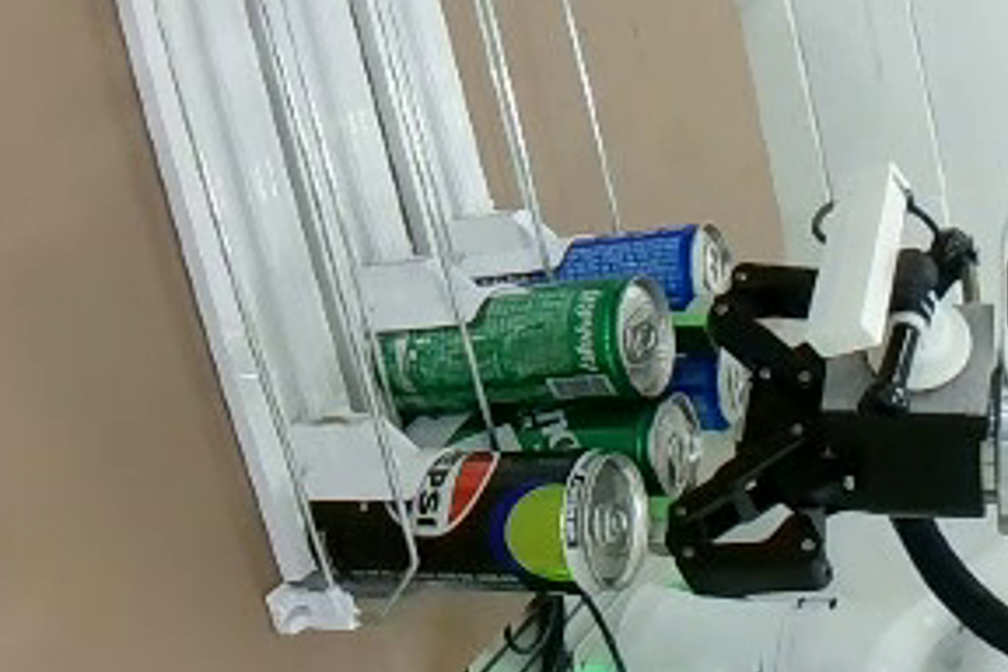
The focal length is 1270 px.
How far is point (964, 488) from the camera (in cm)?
46.5
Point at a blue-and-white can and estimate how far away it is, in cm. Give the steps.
Location: (687, 257)
Endpoints: (579, 279), (729, 262)
Apparent size = sqrt((729 - 579)^2 + (279 - 262)^2) = 151 px
Real size ≈ 7.2 cm
Depth = focal length * real size / apparent size = 1270 * 7.2 / 151 = 60.6 cm
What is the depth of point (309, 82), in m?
0.552
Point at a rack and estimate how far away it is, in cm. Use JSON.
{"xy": [337, 211], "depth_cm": 55.9}
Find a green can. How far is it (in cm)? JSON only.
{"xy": [593, 341], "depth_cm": 50.8}
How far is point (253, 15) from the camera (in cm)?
52.4
